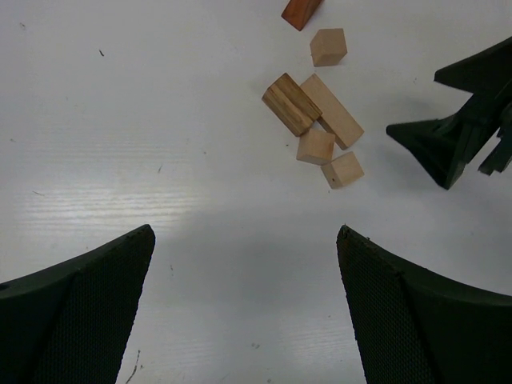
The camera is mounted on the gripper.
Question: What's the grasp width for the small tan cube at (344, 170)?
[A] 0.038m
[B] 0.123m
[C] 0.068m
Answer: A

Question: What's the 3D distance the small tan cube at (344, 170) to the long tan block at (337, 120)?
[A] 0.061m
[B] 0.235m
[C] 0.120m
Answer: A

